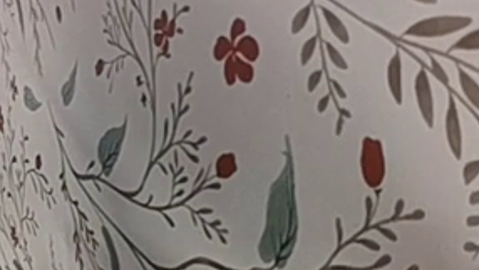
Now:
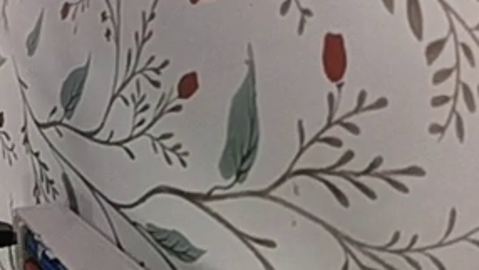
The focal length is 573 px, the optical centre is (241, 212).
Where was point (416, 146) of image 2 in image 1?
[451, 261]
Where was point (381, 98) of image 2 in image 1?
[418, 209]
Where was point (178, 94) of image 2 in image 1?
[216, 172]
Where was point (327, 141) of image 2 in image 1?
[364, 243]
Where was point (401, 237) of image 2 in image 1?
out of view
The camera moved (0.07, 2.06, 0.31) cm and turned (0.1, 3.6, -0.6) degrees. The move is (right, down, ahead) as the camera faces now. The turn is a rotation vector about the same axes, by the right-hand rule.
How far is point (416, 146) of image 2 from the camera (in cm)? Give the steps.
In image 1: (451, 261)
Lens distortion: too large to triangulate
Depth by eye ≈ 9.6 cm
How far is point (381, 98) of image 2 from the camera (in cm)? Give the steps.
In image 1: (418, 209)
Lens distortion: too large to triangulate
Depth by eye ≈ 10.0 cm
